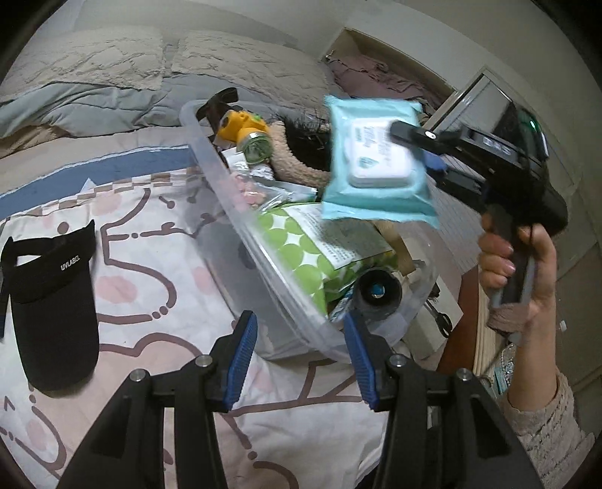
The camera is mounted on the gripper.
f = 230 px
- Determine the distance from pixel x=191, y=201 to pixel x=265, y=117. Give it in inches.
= 7.6
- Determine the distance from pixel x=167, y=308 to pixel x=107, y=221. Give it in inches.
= 7.1
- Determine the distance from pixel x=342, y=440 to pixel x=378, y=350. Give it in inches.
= 11.1
